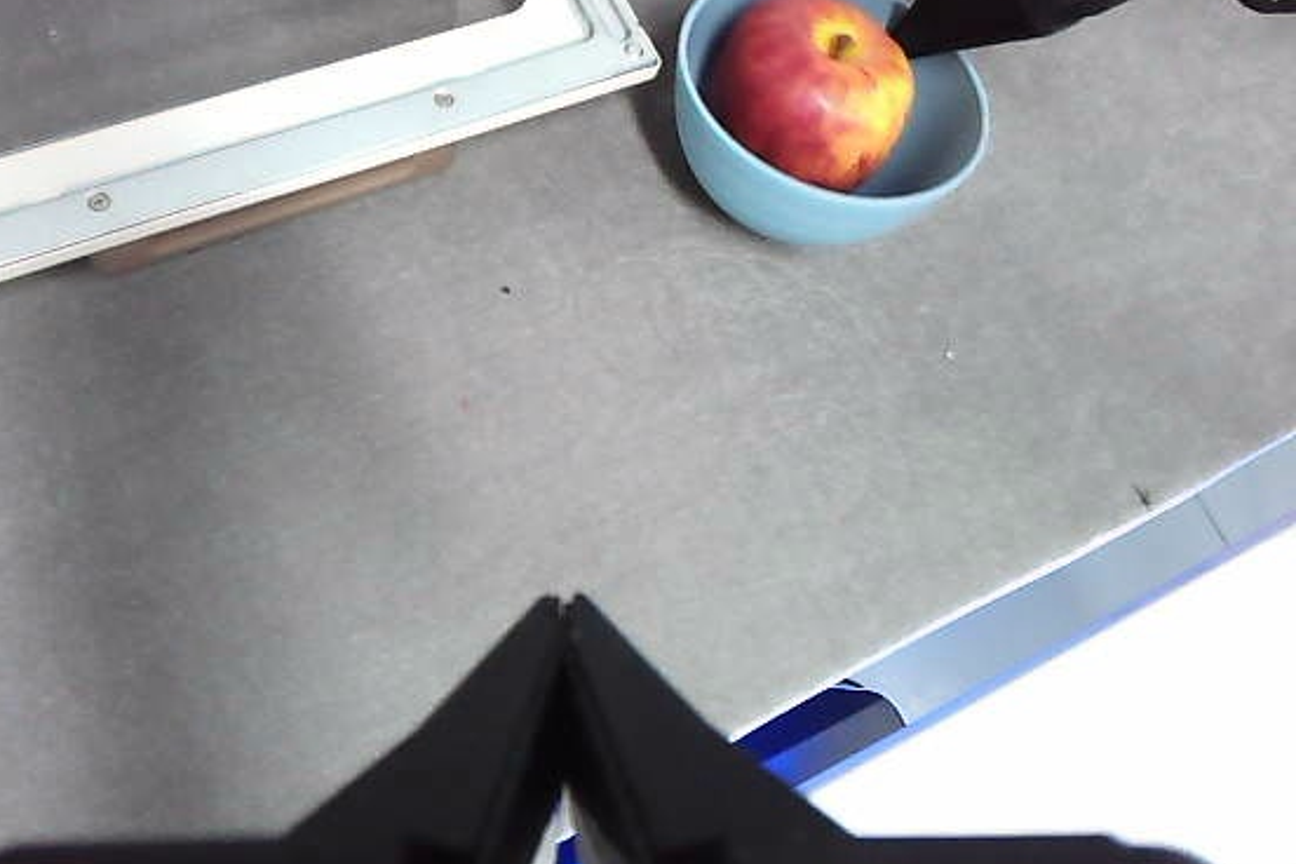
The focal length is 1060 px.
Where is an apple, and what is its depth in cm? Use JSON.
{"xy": [808, 59], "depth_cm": 39.1}
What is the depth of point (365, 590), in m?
0.36
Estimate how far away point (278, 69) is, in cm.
42.0
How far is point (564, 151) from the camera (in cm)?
43.4
